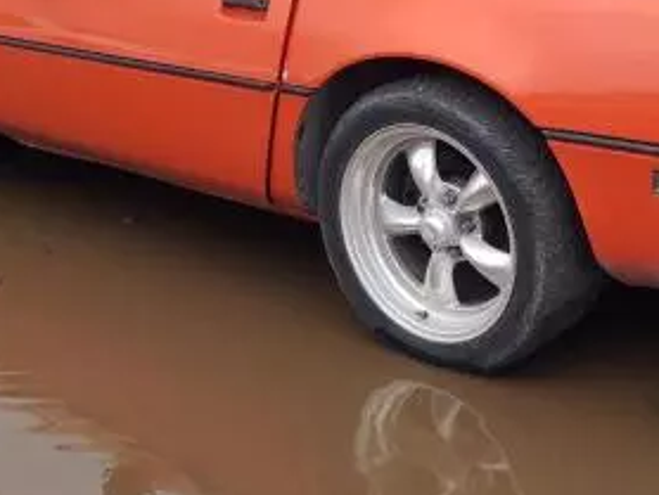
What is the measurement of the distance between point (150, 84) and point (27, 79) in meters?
0.54

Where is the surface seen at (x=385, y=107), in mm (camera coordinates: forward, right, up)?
(2856, 118, 299)

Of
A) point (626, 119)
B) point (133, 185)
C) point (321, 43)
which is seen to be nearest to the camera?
point (626, 119)

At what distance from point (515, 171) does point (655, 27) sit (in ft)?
1.36

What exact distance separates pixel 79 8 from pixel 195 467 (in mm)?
1422

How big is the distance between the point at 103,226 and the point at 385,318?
1.23m

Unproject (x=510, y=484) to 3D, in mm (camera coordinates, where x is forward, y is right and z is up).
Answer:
(2574, 346, -450)

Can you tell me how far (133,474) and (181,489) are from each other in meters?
0.12

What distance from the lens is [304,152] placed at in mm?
3113

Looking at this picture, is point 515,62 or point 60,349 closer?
point 515,62

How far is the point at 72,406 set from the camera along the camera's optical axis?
3.00m

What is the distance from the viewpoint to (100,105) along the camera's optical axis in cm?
356

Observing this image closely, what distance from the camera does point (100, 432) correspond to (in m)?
2.88

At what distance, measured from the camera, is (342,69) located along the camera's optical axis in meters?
2.95

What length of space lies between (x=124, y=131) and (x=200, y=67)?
375 millimetres

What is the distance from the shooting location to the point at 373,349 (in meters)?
3.13

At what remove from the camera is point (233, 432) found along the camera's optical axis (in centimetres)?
283

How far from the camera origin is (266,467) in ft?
8.84

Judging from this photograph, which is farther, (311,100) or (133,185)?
(133,185)

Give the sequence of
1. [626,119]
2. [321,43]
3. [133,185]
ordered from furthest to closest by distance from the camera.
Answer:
[133,185], [321,43], [626,119]

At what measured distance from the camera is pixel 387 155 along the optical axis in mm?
2979

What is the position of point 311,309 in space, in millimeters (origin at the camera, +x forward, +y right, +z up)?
(3367, -42, -151)

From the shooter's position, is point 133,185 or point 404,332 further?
point 133,185
